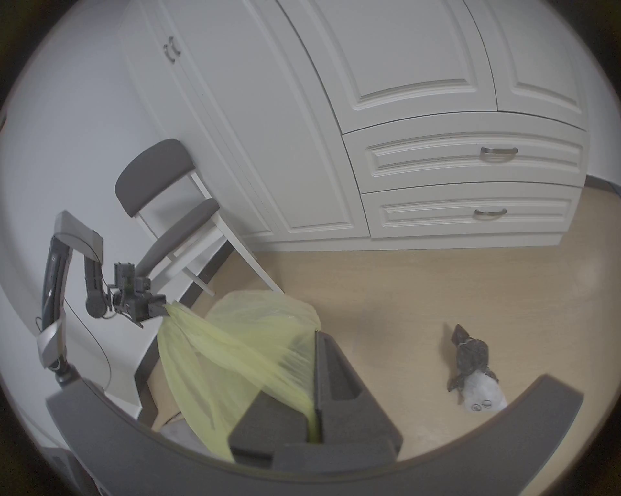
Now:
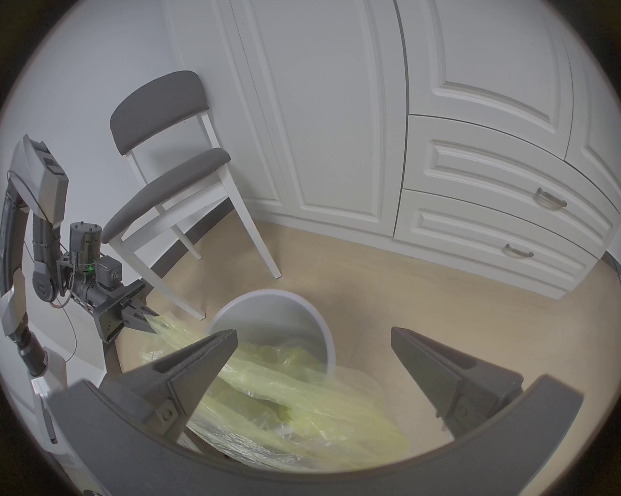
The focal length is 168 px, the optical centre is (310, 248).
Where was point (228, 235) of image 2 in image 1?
[233, 270]
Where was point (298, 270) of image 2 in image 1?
[297, 285]
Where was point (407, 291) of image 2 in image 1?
[395, 280]
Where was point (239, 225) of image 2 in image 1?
[240, 260]
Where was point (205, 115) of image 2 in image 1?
[193, 173]
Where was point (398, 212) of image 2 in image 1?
[366, 214]
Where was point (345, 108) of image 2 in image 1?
[295, 145]
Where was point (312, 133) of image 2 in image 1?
[278, 171]
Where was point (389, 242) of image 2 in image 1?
[370, 242]
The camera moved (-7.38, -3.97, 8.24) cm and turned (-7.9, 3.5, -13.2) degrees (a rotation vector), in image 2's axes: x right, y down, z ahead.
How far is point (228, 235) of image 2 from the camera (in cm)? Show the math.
Same point in image 1: (233, 270)
Lens distortion: small
Without the rotation = (233, 270) rotated by (7.9, -3.5, 13.2) degrees = (220, 227)
Parallax in x = 220 - 228 = -8 px, too small to triangulate
Depth: about 87.1 cm
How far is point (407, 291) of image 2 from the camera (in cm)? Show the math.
Same point in image 1: (395, 280)
Lens distortion: too large to triangulate
Depth: about 47.2 cm
